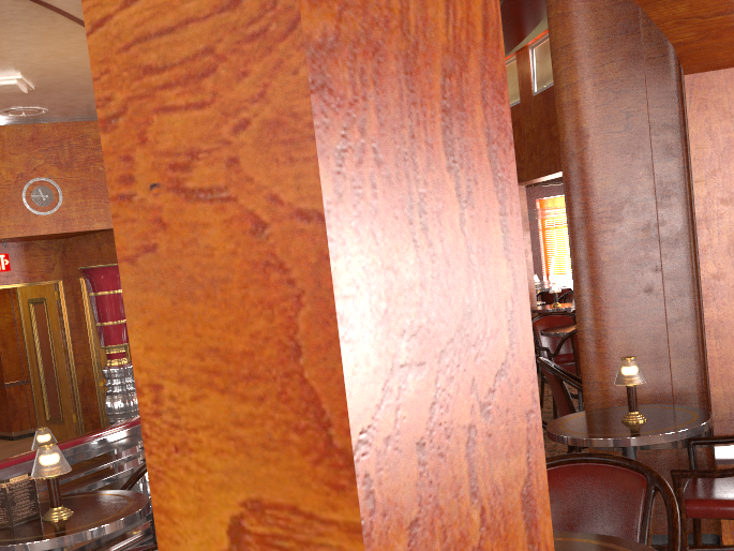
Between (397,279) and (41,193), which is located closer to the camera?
(397,279)

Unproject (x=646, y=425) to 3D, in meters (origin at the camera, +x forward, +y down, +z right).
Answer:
(3.53, 0.57, 1.06)

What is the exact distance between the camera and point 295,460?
819 mm

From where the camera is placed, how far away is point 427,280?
0.89 metres

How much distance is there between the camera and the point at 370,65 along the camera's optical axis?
84 cm

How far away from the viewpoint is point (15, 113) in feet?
30.9

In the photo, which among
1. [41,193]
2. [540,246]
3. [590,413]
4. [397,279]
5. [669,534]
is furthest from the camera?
[540,246]

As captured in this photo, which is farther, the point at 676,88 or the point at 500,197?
the point at 676,88

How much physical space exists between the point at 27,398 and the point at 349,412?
42.2ft

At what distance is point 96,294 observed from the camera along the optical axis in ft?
23.5

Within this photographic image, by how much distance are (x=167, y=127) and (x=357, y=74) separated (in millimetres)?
182

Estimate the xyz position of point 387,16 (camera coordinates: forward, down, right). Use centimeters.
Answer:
(87, -23, 2)

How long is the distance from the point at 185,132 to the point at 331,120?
5.9 inches

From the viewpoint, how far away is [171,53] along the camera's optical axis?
86 cm

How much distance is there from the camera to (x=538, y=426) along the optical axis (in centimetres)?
104

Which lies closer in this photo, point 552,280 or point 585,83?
point 585,83

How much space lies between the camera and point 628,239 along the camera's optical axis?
13.9ft

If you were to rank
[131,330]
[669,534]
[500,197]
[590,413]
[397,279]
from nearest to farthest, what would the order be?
[397,279], [131,330], [500,197], [669,534], [590,413]

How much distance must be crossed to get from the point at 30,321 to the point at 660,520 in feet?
29.5

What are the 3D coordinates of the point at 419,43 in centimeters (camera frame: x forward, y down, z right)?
(91, -22, 5)

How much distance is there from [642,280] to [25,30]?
452 cm

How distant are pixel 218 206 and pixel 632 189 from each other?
364 centimetres

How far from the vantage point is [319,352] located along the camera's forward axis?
79cm
